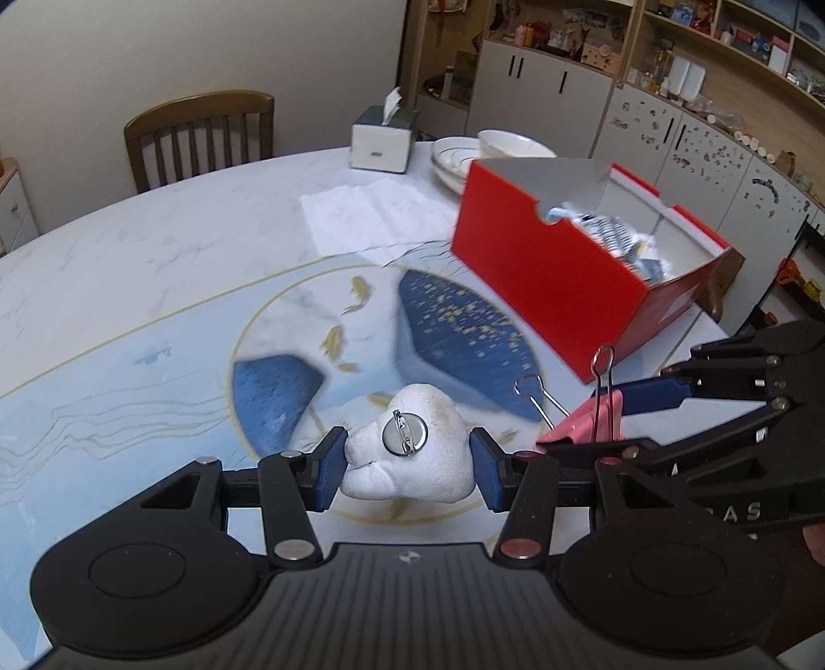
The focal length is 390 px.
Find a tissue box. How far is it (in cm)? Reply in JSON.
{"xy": [379, 147], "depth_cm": 51.0}
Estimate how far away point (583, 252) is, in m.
0.266
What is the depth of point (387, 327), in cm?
32.2
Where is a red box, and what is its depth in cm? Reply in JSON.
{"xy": [577, 296], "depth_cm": 28.5}
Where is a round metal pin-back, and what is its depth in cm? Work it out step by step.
Location: (405, 431)
Endpoints: (383, 429), (426, 440)
Size in pixels = sqrt((426 - 383)^2 + (440 - 429)^2) = 44 px
Real size ≈ 1.7 cm
Depth = focal length * real size / size in pixels = 390 * 1.7 / 44 = 15.1 cm
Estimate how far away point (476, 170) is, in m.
0.331
